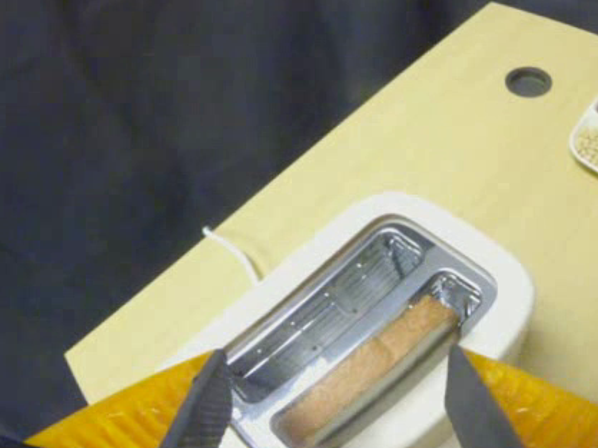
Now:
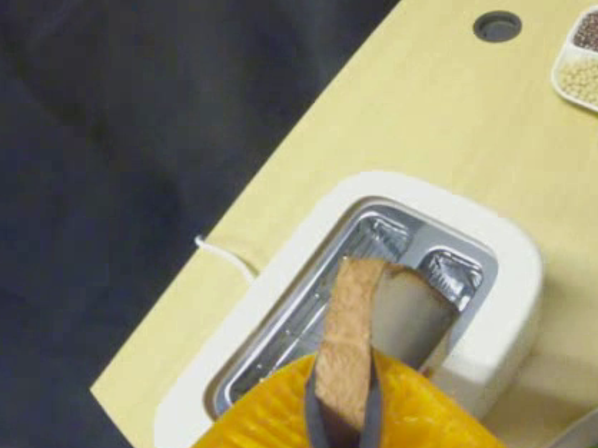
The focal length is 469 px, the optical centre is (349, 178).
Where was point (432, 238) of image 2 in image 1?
[442, 260]
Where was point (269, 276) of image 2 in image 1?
[283, 272]
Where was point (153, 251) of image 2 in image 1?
[154, 234]
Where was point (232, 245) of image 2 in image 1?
[239, 240]
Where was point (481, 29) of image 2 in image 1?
[513, 81]
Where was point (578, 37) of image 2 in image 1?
out of view
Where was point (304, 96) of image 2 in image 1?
[330, 113]
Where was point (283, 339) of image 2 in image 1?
[284, 333]
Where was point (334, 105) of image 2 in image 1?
[361, 127]
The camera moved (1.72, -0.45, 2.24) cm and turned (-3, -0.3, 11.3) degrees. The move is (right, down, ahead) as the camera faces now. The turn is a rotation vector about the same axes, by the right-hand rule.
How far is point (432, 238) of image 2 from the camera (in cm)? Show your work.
Same point in image 1: (442, 260)
Lens distortion: too large to triangulate
Depth ≈ 20.9 cm
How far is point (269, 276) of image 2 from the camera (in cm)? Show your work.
Same point in image 1: (283, 272)
Lens distortion: too large to triangulate
Depth ≈ 23.0 cm
